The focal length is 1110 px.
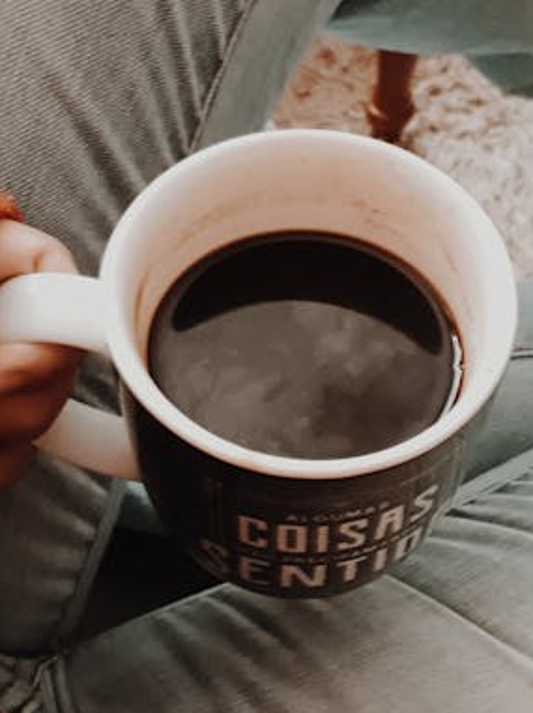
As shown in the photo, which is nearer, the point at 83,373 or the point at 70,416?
the point at 70,416

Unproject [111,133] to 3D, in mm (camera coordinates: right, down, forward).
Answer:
(-62, -89, 443)

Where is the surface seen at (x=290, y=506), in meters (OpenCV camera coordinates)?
(0.01, 0.04, 0.30)

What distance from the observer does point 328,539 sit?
317 mm

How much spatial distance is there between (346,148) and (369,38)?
0.27 metres

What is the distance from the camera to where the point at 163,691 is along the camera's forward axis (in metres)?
0.42

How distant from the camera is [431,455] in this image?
301mm

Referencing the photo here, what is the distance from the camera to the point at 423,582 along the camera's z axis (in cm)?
44

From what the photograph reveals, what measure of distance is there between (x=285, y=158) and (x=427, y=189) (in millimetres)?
49

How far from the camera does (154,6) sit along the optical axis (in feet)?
1.45

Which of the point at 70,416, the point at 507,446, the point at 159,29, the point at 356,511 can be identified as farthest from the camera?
the point at 507,446

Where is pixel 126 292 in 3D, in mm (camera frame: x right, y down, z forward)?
(-42, -19, 332)

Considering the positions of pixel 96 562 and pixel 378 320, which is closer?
pixel 378 320

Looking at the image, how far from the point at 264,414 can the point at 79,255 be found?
4.8 inches

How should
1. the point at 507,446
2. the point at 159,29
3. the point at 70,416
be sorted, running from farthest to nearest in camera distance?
the point at 507,446 → the point at 159,29 → the point at 70,416

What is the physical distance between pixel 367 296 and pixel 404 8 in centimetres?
22

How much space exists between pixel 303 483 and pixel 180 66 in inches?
9.0

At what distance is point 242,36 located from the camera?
469 millimetres

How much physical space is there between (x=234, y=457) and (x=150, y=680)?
6.7 inches

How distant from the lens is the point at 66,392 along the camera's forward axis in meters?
0.36

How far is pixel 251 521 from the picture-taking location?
31 cm

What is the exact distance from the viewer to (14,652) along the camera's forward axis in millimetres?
453

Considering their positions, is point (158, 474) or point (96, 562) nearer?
point (158, 474)
